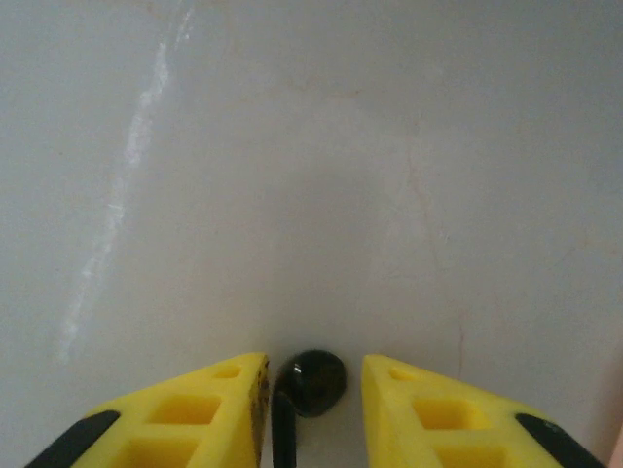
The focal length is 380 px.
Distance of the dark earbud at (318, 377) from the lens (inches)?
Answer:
It's 3.5 in away.
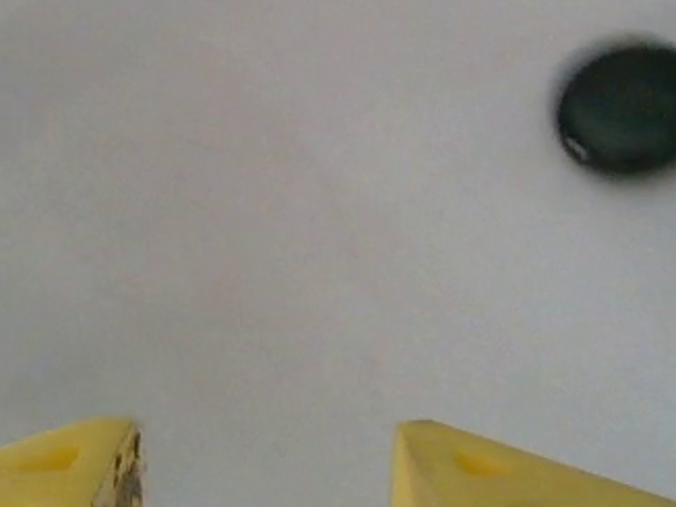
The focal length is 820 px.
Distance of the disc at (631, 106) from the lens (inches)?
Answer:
It's 10.6 in away.
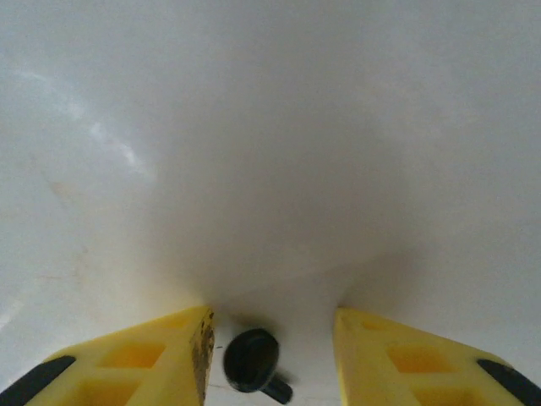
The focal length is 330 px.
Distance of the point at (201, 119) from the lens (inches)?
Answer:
It's 2.6 in away.
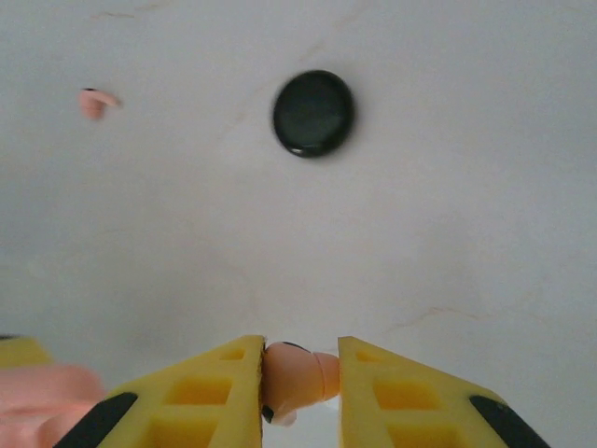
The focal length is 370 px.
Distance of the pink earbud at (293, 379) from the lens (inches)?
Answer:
It's 3.3 in away.
